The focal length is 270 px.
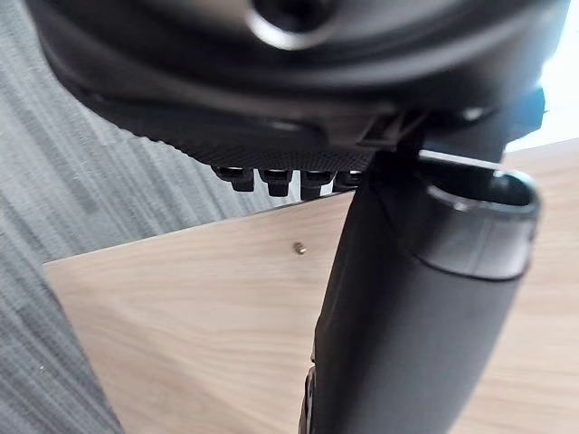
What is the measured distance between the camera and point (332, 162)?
2.57 inches

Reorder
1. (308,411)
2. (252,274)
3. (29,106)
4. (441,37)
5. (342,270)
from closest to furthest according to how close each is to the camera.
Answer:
(441,37) < (342,270) < (308,411) < (252,274) < (29,106)

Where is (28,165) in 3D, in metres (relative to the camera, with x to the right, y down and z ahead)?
(-0.545, -0.132, 0.532)

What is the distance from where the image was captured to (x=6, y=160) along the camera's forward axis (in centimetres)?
50.6

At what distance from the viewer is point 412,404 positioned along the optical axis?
46 mm

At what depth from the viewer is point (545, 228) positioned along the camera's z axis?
0.127 m

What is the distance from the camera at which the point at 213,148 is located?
0.063 meters

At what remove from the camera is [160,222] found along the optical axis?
0.732m

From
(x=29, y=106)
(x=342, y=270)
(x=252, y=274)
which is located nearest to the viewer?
(x=342, y=270)

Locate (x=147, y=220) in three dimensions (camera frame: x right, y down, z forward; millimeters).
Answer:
(-403, -28, 706)

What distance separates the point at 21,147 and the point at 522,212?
0.779 meters

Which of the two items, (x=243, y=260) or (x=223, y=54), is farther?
(x=243, y=260)

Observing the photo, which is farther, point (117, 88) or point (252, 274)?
point (252, 274)

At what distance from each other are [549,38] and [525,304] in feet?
0.480

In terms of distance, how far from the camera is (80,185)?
598 mm

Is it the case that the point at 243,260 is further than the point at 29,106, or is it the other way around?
the point at 29,106

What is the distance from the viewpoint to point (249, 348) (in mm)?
233

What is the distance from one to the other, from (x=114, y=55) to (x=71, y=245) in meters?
0.710

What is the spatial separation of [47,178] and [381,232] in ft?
2.455

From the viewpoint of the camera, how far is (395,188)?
0.147ft

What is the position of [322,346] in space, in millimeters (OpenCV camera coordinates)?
(5, 26, 60)

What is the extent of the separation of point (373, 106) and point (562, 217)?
136mm

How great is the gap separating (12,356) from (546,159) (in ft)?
2.552
